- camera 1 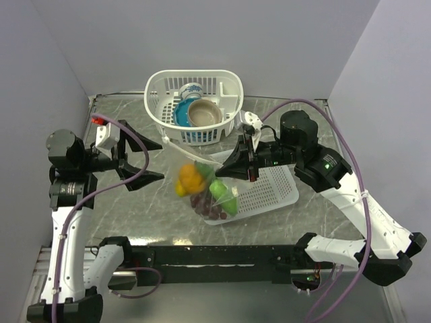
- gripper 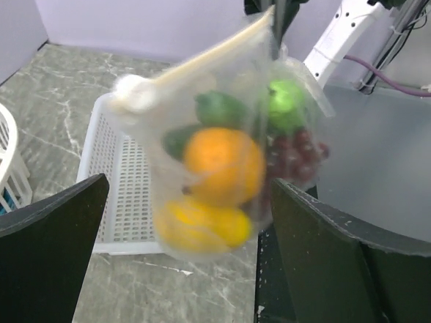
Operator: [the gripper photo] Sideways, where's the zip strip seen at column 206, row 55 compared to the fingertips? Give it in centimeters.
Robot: Roughly 1.0 centimetres to the right for the zip strip seen at column 206, row 55.
